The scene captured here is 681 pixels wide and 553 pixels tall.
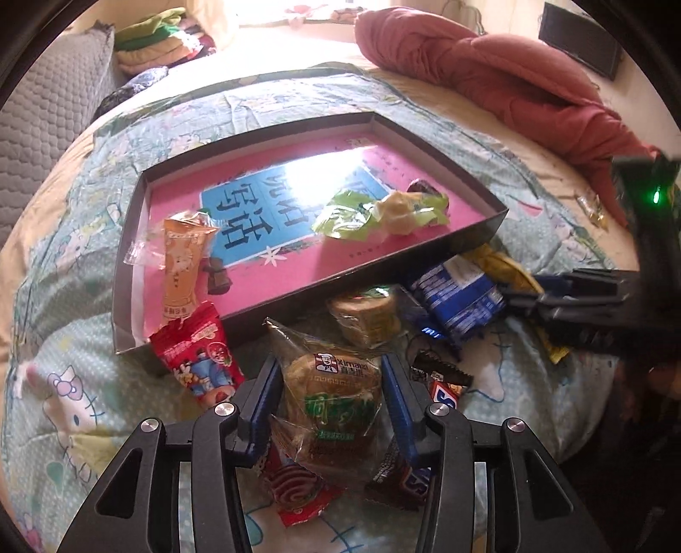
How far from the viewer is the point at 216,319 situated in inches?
4.49

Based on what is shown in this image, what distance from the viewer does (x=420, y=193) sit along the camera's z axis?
0.597ft

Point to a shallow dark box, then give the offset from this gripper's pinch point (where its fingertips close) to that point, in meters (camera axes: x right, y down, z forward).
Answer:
(481, 238), offset (0.121, -0.079, 0.060)

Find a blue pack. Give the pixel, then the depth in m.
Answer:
(460, 298), 0.148 m

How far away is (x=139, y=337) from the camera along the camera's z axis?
133 mm

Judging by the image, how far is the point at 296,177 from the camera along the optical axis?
236 millimetres

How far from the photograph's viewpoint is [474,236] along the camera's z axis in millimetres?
181

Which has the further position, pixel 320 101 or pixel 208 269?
pixel 320 101

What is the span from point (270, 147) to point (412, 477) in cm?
32.7

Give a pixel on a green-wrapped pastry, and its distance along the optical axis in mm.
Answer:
(383, 213), 179 mm

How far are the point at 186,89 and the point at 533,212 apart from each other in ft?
2.58

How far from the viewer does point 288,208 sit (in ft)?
0.69

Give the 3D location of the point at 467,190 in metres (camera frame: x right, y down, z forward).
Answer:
(0.125, -0.096, 0.214)

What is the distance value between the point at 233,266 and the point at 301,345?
94 millimetres

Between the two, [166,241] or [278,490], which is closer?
[278,490]

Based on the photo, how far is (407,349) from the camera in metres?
0.15

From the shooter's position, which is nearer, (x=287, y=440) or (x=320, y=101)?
(x=287, y=440)

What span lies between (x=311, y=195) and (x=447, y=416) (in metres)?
0.20

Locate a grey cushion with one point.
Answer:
(47, 106)

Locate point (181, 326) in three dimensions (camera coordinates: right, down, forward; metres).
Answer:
(-0.073, 0.016, 0.110)

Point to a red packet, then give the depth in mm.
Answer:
(200, 362), 103 mm

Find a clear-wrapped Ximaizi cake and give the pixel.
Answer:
(332, 404)

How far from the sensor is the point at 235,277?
17.1cm
